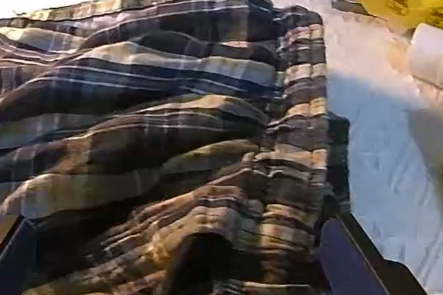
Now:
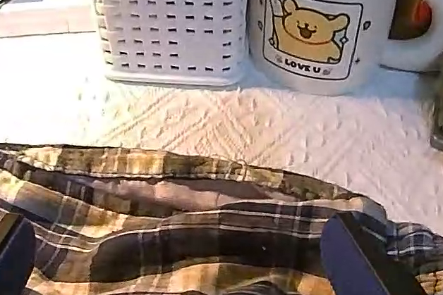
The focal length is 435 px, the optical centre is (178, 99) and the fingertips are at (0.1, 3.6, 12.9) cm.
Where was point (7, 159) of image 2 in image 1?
[13, 20]
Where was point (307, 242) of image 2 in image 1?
[216, 17]
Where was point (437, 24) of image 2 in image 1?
out of view
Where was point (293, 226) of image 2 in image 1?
[204, 5]
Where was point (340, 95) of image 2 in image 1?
out of view
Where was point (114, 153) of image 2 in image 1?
[87, 4]
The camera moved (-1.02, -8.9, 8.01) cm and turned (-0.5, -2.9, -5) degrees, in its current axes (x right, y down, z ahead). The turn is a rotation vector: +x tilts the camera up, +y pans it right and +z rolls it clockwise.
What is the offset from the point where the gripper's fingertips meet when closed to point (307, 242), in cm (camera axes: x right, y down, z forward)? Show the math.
In image 1: (216, 17)
Lens distortion: significant, but it mostly cancels in the depth
With the camera's turn undone = (216, 17) rotated by (0.5, 2.9, 5) degrees = (246, 17)
Parallax in y = 17 - 242 = -225 px
Pixels from centre = 17 - 99 = -82 px
Depth = (focal length * move down - pixels from centre * move ahead) / parallax = (435 * (-8.9) - (-82) * 8.01) / (-225) = (-3871.5 - (-656.82)) / (-225) = -3214.68 / (-225) = 14.3 cm
Right of the camera ~ 4.6 cm
Down from the camera ~ 5.0 cm
From the fingertips = (right, down, depth) - fingertips = (4.6, 5.0, 14.3) - (0.1, 3.6, 12.9) = (4.5, 1.4, 1.4) cm
Between the fingers? maybe
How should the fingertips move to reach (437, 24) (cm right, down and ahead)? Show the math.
In image 1: out of view, so can't triangulate
Estimated depth ~ 24.4 cm
Right of the camera ~ 16.9 cm
Down from the camera ~ -4.9 cm
From the fingertips = (right, down, depth) - fingertips = (16.9, -4.9, 24.4) - (0.1, 3.6, 12.9) = (16.8, -8.5, 11.5) cm
Between the fingers? no
